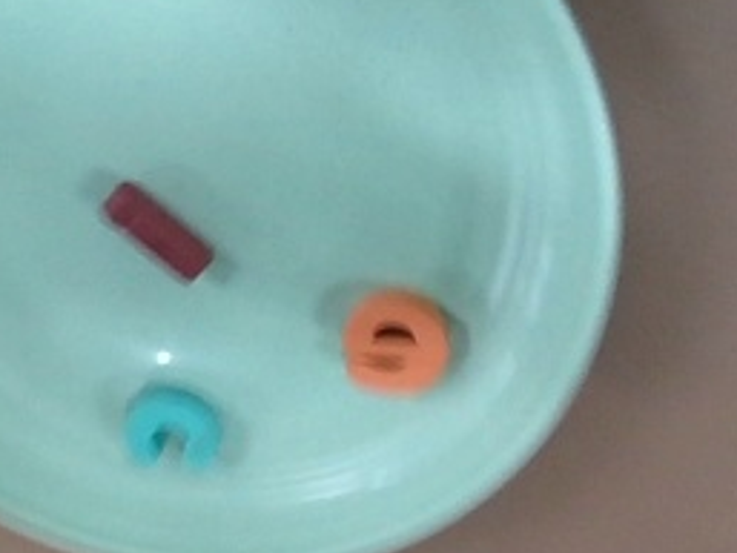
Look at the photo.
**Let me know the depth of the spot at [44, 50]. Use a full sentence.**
Looking through the camera, the spot at [44, 50] is about 25.2cm away.

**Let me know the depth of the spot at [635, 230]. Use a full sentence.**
Looking through the camera, the spot at [635, 230] is about 26.4cm away.

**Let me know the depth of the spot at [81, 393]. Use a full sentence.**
Looking through the camera, the spot at [81, 393] is about 29.3cm away.

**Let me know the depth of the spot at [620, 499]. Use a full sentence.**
Looking through the camera, the spot at [620, 499] is about 30.0cm away.

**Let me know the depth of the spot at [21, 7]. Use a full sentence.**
Looking through the camera, the spot at [21, 7] is about 24.7cm away.

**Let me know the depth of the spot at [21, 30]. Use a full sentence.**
Looking through the camera, the spot at [21, 30] is about 25.0cm away.

